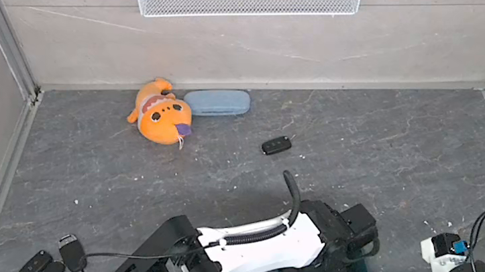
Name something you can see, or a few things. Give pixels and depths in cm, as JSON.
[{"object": "black key", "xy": [280, 144], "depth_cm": 110.5}, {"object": "orange plush toy", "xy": [163, 118], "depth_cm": 106.4}]
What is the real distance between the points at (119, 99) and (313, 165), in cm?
50.3
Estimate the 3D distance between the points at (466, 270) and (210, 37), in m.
0.781
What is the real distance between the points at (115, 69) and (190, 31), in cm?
23.1
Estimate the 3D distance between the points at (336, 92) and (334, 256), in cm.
63.9
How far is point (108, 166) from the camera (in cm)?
108.4
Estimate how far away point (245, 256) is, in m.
0.550
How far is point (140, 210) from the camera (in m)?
1.015
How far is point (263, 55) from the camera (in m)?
1.197
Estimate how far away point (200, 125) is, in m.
1.159
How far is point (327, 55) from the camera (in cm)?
120.1
